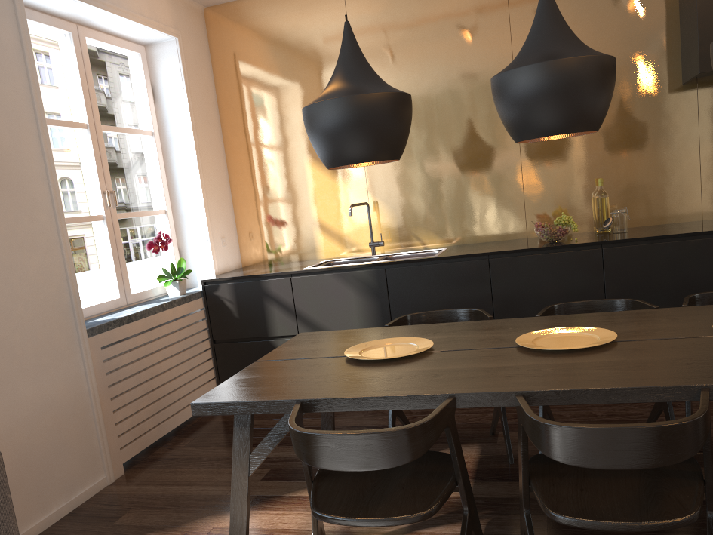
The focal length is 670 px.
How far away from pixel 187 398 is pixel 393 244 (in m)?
1.78

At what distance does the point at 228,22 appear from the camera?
194 inches

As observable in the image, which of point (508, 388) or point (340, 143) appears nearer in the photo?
point (508, 388)

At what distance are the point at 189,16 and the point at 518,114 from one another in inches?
129

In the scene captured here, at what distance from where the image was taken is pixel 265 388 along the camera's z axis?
230 centimetres

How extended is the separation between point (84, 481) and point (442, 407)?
7.09ft

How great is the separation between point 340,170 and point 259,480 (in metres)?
2.42

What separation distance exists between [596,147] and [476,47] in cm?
102

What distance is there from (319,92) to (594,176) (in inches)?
77.6

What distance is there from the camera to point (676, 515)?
169 cm

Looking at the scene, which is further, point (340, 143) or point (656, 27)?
point (656, 27)

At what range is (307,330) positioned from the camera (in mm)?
4317

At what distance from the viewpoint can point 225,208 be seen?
498 centimetres

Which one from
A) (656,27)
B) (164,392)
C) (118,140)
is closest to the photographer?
(164,392)

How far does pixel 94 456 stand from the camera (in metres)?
3.31

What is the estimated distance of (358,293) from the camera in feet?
13.8

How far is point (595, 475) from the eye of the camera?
6.37 feet

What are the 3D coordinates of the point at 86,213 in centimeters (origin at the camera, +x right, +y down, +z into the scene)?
(-1870, -374, 4632)

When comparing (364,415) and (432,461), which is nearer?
(432,461)

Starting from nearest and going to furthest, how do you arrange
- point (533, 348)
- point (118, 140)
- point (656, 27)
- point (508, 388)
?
point (508, 388), point (533, 348), point (656, 27), point (118, 140)

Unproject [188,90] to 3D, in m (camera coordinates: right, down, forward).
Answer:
(-1.14, -1.19, 4.60)

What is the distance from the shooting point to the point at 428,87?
4.61 m

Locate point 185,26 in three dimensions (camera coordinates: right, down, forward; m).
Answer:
(-1.17, -1.65, 4.69)
